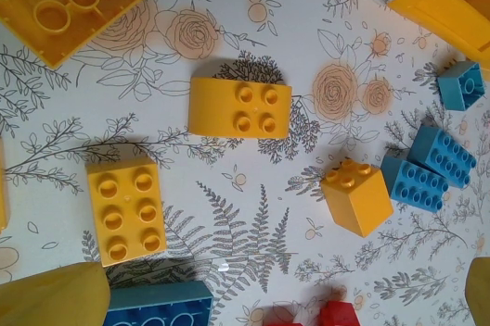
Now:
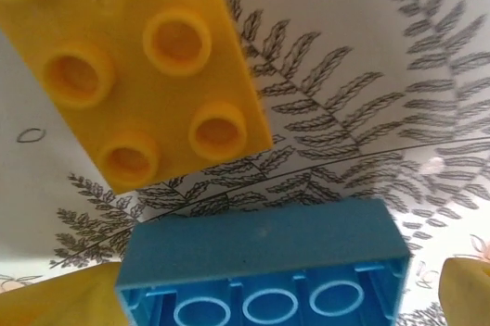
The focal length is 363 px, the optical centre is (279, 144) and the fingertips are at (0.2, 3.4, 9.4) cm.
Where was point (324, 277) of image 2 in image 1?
[178, 311]
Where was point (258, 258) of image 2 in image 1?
[151, 300]
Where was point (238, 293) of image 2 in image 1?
[139, 320]
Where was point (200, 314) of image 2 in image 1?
out of view
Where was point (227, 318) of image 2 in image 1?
out of view
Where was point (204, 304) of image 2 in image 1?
out of view
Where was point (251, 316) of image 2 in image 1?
out of view
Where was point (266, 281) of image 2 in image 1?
[153, 312]
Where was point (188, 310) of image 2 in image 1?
out of view
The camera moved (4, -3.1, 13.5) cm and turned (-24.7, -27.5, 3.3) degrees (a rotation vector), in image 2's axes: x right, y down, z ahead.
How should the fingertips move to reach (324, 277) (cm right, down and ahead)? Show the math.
In image 1: (178, 311)
Lens distortion: small
Without the rotation = (178, 311) rotated by (24.7, 27.5, -3.3) degrees = (364, 141)
Parallax in y = 141 - 277 = -136 px
Pixels from centre = 141 - 144 = -3 px
Depth = (focal length × move down - pixels from centre × move ahead) / parallax = (363 × (-3.1) - (-3) × 13.5) / (-136) = (-1125.3 - (-40.5)) / (-136) = -1084.8 / (-136) = 8.0 cm
Right of the camera = (x - centre x) × depth / focal length = (324 - 279) × 8.0 / 363 = 1.0 cm
Down from the camera = (y - centre y) × depth / focal length = (277 - 144) × 8.0 / 363 = 2.9 cm
Offset = (right, down, depth) - fingertips = (1.0, 2.9, 8.0) - (0.2, 3.4, 9.4) = (0.8, -0.5, -1.4) cm
Between the fingers? yes
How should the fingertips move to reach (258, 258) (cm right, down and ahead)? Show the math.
In image 1: (151, 300)
Lens distortion: small
Without the rotation = (151, 300) rotated by (24.7, 27.5, -3.3) degrees = (340, 131)
Parallax in y = 131 - 258 = -127 px
Pixels from centre = 131 - 144 = -13 px
Depth = (focal length × move down - pixels from centre × move ahead) / parallax = (363 × (-3.1) - (-13) × 13.5) / (-127) = (-1125.3 - (-175.5)) / (-127) = -949.8 / (-127) = 7.5 cm
Right of the camera = (x - centre x) × depth / focal length = (258 - 279) × 7.5 / 363 = -0.4 cm
Down from the camera = (y - centre y) × depth / focal length = (258 - 144) × 7.5 / 363 = 2.4 cm
Offset = (right, down, depth) - fingertips = (-0.4, 2.4, 7.5) - (0.2, 3.4, 9.4) = (-0.6, -1.0, -1.9) cm
Between the fingers? maybe
